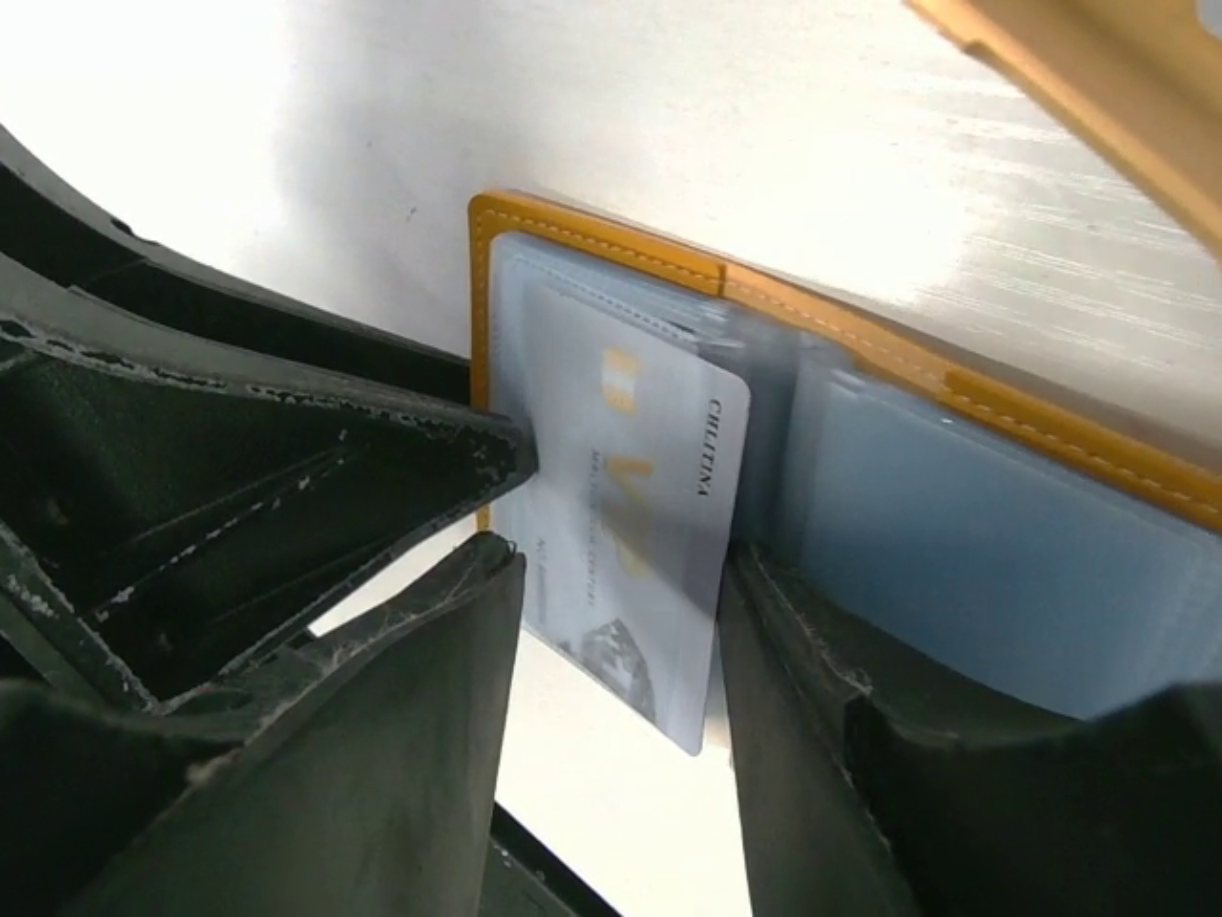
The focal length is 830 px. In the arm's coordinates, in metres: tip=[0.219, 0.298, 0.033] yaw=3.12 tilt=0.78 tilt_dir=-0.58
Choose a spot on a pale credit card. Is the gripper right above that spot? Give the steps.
Pale credit card: pixel (615, 520)
Going straight down, the gripper lands at: (646, 535)
Gap right in the picture ≈ -0.007 m
Gap up in the picture ≈ 0.000 m
Picture right, in the arm's axes = (cos(yaw), sin(yaw)) = (cos(3.12), sin(3.12)) = (-1.000, 0.022)
Picture up, in the arm's axes = (-sin(yaw), cos(yaw)) = (-0.022, -1.000)
Move = gap right · picture right + gap up · picture up = -0.007 · (-1.000, 0.022) + 0.000 · (-0.022, -1.000) = (0.007, 0.000) m
Goal = tip + move = (0.219, 0.298) + (0.007, 0.000) = (0.226, 0.298) m
Length of the move = √(0.007² + 0.000²) = 0.007 m
Lined up (within 0.02 m)? 0.007 < 0.02, so yes
